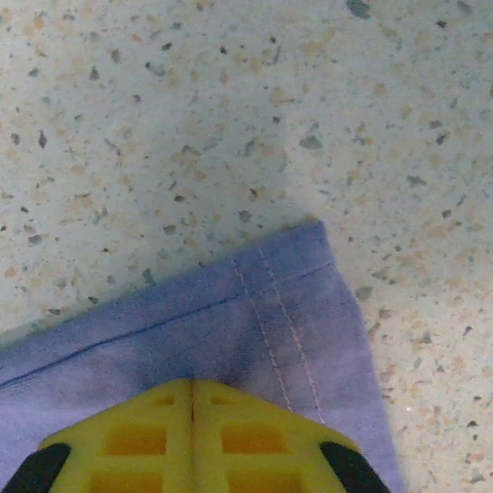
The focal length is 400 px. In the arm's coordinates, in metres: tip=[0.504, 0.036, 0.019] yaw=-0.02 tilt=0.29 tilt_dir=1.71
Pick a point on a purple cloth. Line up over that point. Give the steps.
Purple cloth: pixel (264, 323)
Spot straight below the gripper: (194, 392)
Error right in the image ≈ 0.017 m
Error up in the image ≈ 0.018 m
Image right, in the arm's axes = (cos(yaw), sin(yaw)) = (cos(-0.02), sin(-0.02)) = (1.000, -0.020)
Image up, in the arm's axes = (-sin(yaw), cos(yaw)) = (0.020, 1.000)
Move = error right × image right + error up × image up = 0.017 × (1.000, -0.020) + 0.018 × (0.020, 1.000) = (0.017, 0.018) m
New position = tip + move = (0.504, 0.036) + (0.017, 0.018) = (0.521, 0.054) m
Length of the move = √(0.017² + 0.018²) = 0.025 m
Lined up before the move (within 0.02 m)? 0.025 ≥ 0.02, so no
